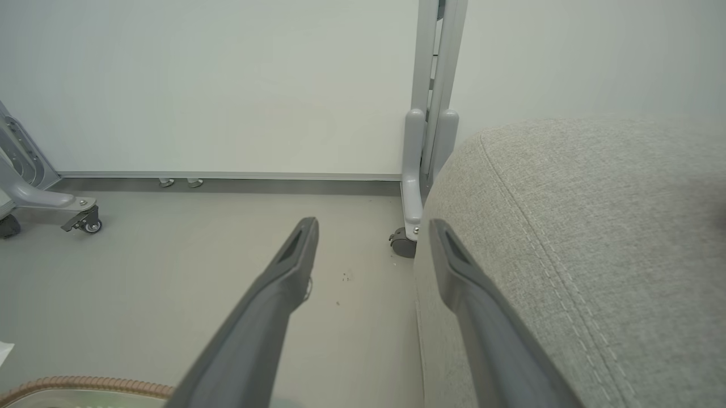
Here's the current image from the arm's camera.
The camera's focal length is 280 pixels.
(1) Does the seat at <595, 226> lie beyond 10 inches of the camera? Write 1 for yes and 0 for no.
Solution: 0
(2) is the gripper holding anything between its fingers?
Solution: no, there's nothing between the fingers.
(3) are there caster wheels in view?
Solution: yes, there are
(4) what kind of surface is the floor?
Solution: a smooth, plain grey floor
